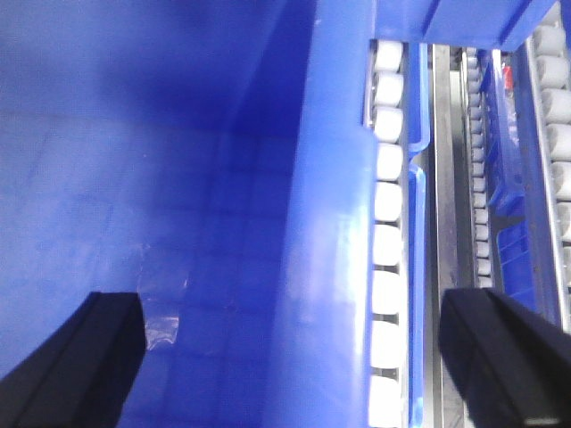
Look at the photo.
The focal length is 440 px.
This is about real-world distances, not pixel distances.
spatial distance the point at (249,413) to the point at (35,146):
23 cm.
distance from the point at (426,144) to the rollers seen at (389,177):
49 cm.
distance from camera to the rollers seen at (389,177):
35 cm.
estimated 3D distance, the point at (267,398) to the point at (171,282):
18 cm.
